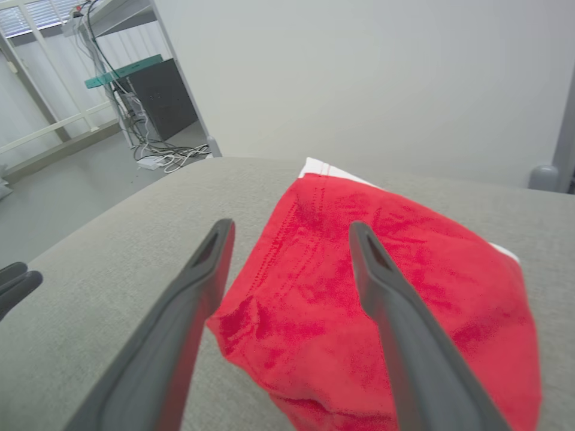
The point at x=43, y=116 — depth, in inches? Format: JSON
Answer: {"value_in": 77.8}
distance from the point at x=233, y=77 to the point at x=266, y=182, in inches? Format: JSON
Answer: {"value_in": 22.0}
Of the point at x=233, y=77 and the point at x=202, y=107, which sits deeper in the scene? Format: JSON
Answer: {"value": "point at x=202, y=107"}
